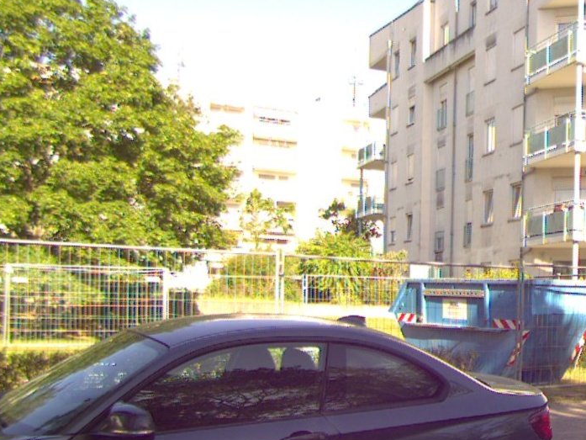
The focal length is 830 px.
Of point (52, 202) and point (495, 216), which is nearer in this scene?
point (52, 202)

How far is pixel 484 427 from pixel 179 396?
1953mm

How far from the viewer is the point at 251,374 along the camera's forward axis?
5.08 m

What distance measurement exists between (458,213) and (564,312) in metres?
22.9

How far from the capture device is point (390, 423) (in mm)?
4223

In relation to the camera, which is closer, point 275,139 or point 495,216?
point 495,216

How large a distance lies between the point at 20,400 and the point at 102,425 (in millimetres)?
537

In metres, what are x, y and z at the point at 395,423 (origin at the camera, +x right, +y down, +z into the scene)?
(0.52, 1.01, 4.21)

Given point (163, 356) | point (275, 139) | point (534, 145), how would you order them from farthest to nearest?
point (275, 139), point (534, 145), point (163, 356)

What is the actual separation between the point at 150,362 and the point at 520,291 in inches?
388

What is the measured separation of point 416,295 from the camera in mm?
15177

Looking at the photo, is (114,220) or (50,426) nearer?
(50,426)

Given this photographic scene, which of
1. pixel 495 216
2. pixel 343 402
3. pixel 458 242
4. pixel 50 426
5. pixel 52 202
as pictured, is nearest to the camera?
pixel 50 426

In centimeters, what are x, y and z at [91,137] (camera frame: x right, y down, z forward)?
(-593, -234, 2778)

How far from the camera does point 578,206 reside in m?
25.4

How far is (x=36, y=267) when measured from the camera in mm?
23028

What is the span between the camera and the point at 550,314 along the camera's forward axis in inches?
513

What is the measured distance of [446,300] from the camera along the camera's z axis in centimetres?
1438

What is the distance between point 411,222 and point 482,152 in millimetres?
7762

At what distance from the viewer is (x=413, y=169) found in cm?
4007

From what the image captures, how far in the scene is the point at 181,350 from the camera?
13.0ft

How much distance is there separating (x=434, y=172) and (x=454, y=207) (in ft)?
10.2

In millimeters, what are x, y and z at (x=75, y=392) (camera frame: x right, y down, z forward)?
(-935, 736, 3894)
